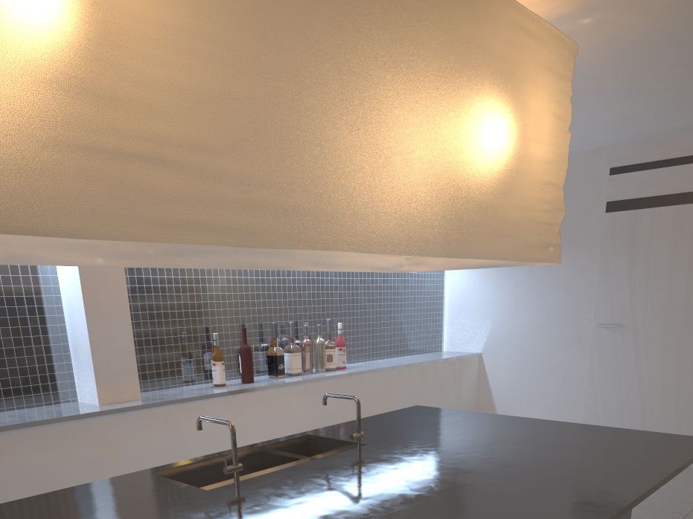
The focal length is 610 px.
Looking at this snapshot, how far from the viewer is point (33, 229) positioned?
62cm

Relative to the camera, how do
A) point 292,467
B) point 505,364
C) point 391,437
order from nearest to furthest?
point 292,467 < point 391,437 < point 505,364

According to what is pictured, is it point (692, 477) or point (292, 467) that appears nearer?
point (292, 467)

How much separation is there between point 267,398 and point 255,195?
1318 millimetres

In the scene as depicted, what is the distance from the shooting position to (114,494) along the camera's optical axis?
100 centimetres

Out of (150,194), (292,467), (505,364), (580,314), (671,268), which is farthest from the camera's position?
(505,364)

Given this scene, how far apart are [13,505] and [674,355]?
2.42 m

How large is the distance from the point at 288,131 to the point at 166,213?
8.5 inches

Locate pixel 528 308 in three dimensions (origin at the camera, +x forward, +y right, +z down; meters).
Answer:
(2.93, 0.82, 0.22)

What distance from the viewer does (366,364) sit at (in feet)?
8.59

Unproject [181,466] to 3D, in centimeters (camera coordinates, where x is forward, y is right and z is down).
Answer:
(119, -34, 40)

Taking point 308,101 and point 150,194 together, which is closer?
point 150,194

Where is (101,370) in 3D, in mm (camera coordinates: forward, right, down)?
(1707, -678, 288)

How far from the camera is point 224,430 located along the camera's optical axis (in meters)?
1.89

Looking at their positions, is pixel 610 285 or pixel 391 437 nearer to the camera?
pixel 391 437

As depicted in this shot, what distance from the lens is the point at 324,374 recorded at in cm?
231

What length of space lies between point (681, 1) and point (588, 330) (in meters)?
1.49

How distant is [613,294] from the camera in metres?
2.68

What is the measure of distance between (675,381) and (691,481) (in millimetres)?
430

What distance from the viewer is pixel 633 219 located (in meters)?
2.67

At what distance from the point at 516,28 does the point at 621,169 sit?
1.60 m

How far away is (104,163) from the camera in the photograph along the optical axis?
0.69 metres

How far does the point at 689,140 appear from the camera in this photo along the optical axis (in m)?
2.58
